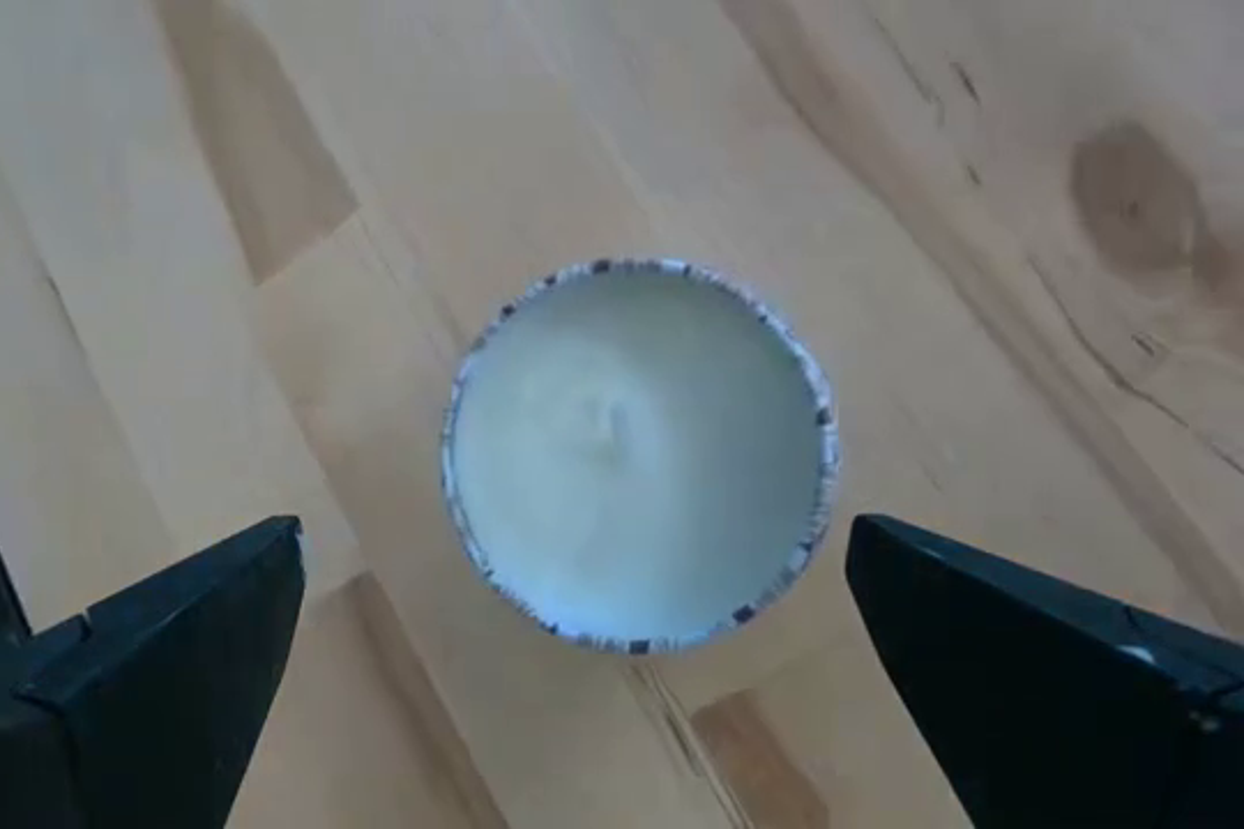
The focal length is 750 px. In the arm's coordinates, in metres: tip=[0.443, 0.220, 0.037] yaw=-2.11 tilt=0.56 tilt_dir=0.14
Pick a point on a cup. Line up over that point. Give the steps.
Cup: pixel (641, 438)
Going straight down, the gripper lands at: (609, 536)
Gap right in the image ~ 0.005 m
Gap up in the image ~ 0.015 m
Image right, in the arm's axes = (cos(yaw), sin(yaw)) = (cos(-2.11), sin(-2.11)) = (-0.513, -0.858)
Image up, in the arm's axes = (-sin(yaw), cos(yaw)) = (0.858, -0.513)
Move = gap right * image right + gap up * image up = 0.005 * (-0.513, -0.858) + 0.015 * (0.858, -0.513) = (0.010, -0.012) m
Goal = tip + move = (0.443, 0.220) + (0.010, -0.012) = (0.453, 0.208) m
Distance to move = sqrt(0.010**2 + (-0.012)**2) = 0.016 m
Already lined up (within 0.02 m)? 0.016 < 0.02, so yes
